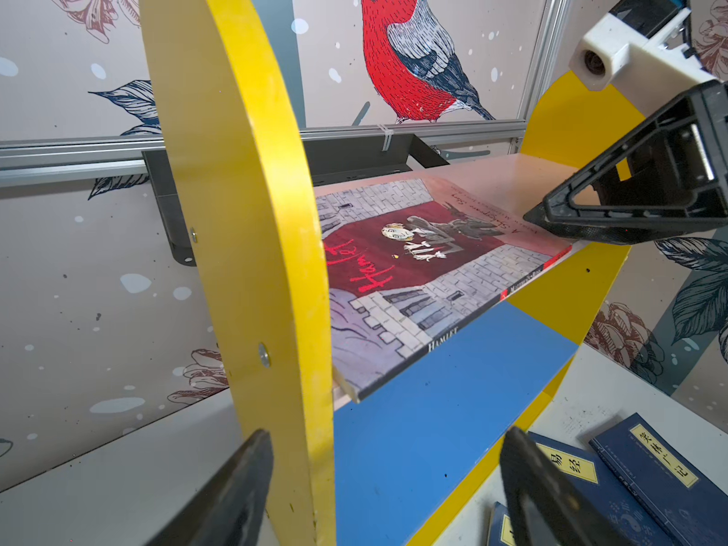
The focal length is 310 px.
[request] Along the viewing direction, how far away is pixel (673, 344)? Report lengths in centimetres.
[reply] 61.7 centimetres.
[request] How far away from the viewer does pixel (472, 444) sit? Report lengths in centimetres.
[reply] 37.4 centimetres.
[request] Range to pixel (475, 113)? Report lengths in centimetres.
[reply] 66.9 centimetres.
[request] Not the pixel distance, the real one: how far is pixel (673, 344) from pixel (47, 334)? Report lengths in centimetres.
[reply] 109.8 centimetres.
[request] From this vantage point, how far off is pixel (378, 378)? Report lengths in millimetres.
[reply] 116 millimetres.
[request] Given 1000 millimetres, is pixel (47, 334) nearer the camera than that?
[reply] Yes.
